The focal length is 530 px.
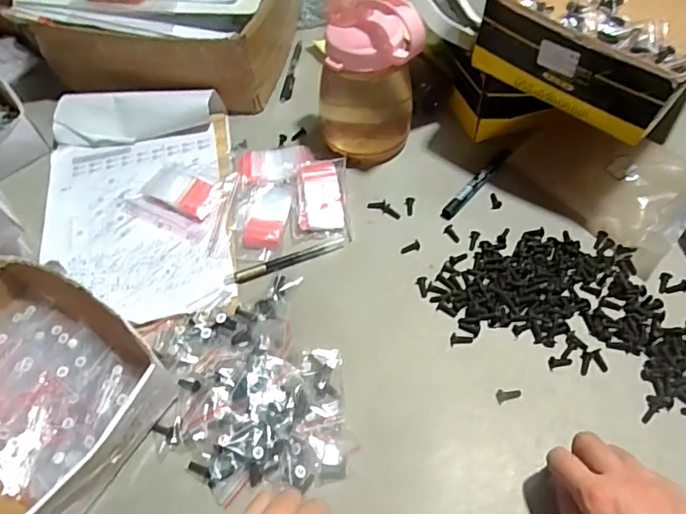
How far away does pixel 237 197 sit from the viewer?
63.1cm

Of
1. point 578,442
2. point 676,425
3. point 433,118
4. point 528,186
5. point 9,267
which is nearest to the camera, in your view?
point 578,442

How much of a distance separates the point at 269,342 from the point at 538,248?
31.3cm

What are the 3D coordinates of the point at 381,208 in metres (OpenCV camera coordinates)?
(0.046, -0.058, 0.635)

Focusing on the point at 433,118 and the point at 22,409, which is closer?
the point at 22,409

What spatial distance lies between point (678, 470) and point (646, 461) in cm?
2.7

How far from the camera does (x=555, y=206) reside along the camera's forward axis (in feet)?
2.079

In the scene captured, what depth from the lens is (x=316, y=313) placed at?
1.814ft

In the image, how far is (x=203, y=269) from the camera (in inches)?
23.00

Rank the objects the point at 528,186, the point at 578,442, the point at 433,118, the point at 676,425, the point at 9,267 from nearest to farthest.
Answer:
1. the point at 578,442
2. the point at 676,425
3. the point at 9,267
4. the point at 528,186
5. the point at 433,118

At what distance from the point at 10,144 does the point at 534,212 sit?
641mm

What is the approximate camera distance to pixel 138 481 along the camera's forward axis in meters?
0.472

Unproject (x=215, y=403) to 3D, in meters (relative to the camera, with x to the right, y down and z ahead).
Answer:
(-0.118, 0.136, 0.487)

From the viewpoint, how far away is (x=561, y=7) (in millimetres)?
627

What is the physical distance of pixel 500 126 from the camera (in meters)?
0.656

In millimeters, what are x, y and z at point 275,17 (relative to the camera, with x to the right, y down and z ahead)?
(-91, -322, 708)

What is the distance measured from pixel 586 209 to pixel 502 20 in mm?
234

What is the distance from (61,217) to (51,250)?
0.158ft

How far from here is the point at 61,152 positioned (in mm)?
676

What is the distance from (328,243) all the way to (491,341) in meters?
0.209

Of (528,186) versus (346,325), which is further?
(528,186)

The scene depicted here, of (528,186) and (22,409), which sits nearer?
(22,409)

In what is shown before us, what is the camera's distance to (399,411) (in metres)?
0.503
